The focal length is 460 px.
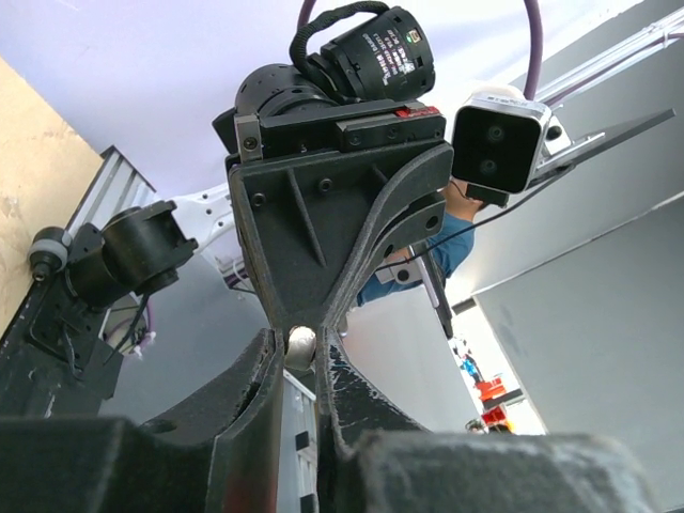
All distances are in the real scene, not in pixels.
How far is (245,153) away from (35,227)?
438 mm

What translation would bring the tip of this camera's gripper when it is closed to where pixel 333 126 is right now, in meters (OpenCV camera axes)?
(0.010, -0.084, 0.059)

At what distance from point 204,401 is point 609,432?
2868mm

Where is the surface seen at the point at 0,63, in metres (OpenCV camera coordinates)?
(-0.448, -0.253, 0.580)

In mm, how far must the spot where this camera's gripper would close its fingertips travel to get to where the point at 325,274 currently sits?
29

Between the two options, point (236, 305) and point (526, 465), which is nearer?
point (526, 465)

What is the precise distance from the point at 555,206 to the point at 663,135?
2.348ft

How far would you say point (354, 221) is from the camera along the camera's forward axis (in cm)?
18.9

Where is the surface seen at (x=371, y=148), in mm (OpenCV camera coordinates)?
(13, -48, 205)

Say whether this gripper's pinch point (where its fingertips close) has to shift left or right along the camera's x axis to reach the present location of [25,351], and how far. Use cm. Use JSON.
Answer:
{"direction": "left", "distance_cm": 28.7}

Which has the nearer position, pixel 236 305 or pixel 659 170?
pixel 236 305

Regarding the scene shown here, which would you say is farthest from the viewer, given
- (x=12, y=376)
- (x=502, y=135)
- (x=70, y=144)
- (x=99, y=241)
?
(x=70, y=144)

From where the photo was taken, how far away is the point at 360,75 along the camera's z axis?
262 mm

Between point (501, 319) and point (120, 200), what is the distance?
2.87 meters

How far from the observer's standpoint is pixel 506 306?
317.5 centimetres

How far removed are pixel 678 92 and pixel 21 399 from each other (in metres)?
3.32

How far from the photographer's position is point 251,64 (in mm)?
677

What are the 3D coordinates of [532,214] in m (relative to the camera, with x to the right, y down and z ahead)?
(1.231, -0.273, 3.015)

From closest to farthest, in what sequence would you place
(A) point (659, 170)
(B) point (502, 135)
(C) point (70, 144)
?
(B) point (502, 135)
(C) point (70, 144)
(A) point (659, 170)

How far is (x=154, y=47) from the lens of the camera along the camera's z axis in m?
0.64

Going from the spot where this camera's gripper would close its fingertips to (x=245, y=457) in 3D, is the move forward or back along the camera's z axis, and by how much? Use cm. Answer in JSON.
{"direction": "back", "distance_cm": 9.1}

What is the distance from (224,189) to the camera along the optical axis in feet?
1.66

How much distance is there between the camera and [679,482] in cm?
216.4

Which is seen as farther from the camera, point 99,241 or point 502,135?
point 99,241

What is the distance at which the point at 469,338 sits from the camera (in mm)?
3123

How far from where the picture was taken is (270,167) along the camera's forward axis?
0.19 metres

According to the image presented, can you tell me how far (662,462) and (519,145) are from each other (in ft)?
8.84
